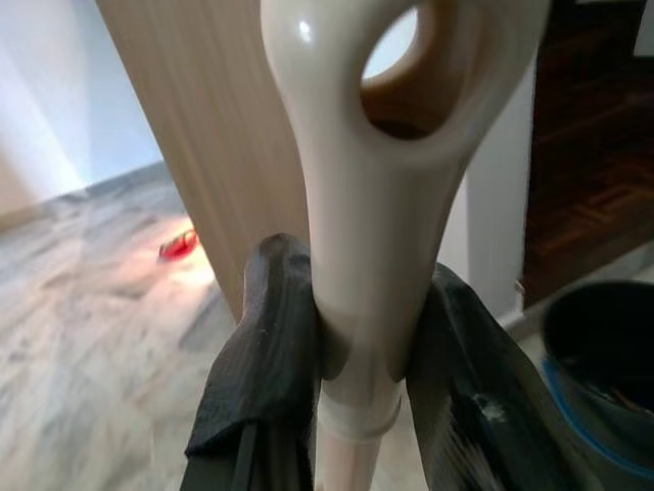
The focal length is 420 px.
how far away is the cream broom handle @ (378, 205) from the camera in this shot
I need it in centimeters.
6 cm
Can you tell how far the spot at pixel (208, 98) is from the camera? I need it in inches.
37 in
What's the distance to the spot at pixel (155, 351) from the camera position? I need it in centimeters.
126 cm
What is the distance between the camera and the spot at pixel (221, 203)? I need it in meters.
1.05 m
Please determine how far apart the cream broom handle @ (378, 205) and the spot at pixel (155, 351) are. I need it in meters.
1.35 m
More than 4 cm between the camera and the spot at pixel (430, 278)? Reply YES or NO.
YES
